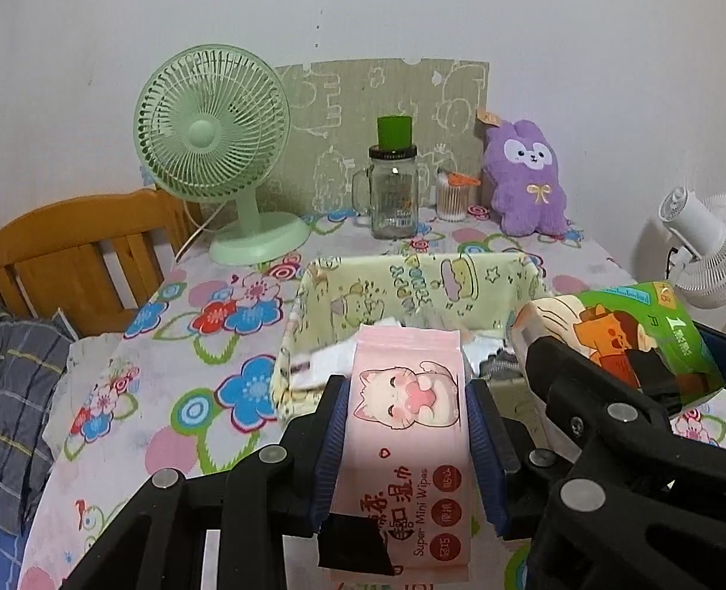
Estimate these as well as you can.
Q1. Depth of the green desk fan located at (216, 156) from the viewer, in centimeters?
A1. Roughly 40.7 cm.

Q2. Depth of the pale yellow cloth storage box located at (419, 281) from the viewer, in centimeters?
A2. Roughly 31.9 cm.

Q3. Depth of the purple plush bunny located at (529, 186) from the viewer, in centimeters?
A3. Roughly 52.8 cm.

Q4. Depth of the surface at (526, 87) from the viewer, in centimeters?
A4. Roughly 55.1 cm.

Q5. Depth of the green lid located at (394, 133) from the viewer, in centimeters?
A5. Roughly 48.9 cm.

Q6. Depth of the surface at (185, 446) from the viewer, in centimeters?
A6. Roughly 27.5 cm.

